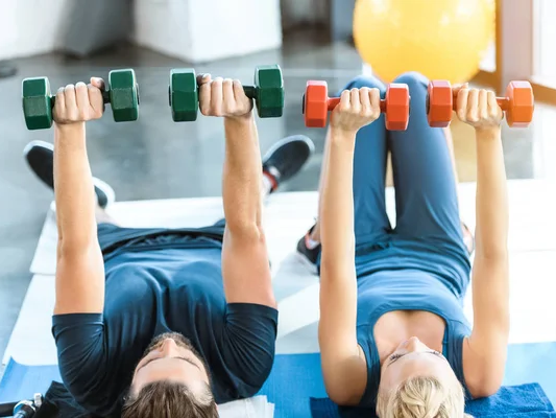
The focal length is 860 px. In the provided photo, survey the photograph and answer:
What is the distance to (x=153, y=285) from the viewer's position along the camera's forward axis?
7.08 feet

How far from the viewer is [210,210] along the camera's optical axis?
3.40 meters

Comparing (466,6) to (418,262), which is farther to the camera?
(466,6)

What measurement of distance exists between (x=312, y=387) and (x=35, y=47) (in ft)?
15.0

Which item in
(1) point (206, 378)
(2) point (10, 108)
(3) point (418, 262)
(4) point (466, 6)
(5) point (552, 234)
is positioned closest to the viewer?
(1) point (206, 378)

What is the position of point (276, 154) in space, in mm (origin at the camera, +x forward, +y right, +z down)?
(3487, -4, -221)

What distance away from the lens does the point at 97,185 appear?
10.5ft

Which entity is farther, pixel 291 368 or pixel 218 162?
pixel 218 162

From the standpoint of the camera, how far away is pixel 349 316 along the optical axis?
195 cm

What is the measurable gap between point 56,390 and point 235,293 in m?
0.58

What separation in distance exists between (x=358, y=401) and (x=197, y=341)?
1.34ft

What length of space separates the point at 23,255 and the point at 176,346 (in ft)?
4.95

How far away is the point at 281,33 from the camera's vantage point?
618 centimetres

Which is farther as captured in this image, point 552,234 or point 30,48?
point 30,48

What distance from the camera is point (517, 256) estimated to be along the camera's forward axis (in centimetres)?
298

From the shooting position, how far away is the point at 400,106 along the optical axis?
1.86m

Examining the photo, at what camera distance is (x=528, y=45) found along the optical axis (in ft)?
15.0

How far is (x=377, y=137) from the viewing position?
100 inches

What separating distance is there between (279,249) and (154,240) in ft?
2.30

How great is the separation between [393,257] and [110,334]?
2.65ft

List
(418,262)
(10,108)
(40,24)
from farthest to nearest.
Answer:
(40,24) > (10,108) > (418,262)

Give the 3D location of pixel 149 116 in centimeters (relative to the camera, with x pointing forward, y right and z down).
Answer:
(475, -70, -51)

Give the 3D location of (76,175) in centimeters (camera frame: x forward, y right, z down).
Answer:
(191, -44, -7)
